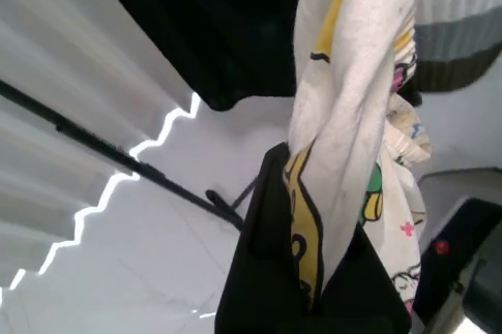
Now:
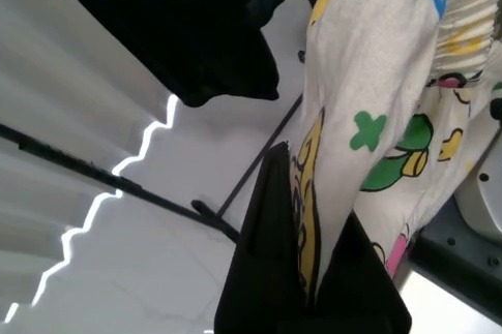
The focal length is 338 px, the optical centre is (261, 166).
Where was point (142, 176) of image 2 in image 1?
[161, 162]
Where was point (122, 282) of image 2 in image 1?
[130, 265]
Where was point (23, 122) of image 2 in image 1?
[50, 96]
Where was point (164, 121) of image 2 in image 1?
[187, 110]
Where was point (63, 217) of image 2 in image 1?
[79, 195]
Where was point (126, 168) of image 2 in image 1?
[144, 151]
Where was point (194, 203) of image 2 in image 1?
[208, 193]
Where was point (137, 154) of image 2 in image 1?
[155, 139]
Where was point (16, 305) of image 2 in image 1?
[22, 272]
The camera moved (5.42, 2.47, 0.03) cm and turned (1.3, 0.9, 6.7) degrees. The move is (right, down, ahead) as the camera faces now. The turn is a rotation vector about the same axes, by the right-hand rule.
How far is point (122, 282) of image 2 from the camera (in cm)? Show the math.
Match in image 1: (130, 265)
Lens distortion: small
Corrected for the turn = (130, 265) rotated by (-1.3, -0.9, -6.7) degrees = (136, 289)
Parallax in x = 136 − 122 = 14 px
Pixels from centre = 136 − 261 = -125 px
Depth = (focal length × move right − pixels from centre × move ahead) ÷ parallax = (338 × 5.42 − (-125) × 0.03) ÷ 14 = (1831.96 − (-3.75)) ÷ 14 = 1835.71 ÷ 14 = 131.1 cm
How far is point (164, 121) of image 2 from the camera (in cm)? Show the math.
Match in image 1: (187, 110)
Lens distortion: small
Corrected for the turn = (187, 110) rotated by (-1.3, -0.9, -6.7) degrees = (176, 127)
Parallax in x = 176 − 164 = 12 px
Pixels from centre = 176 − 261 = -85 px
Depth = (focal length × move right − pixels from centre × move ahead) ÷ parallax = (338 × 5.42 − (-85) × 0.03) ÷ 12 = (1831.96 − (-2.55)) ÷ 12 = 1834.51 ÷ 12 = 152.9 cm
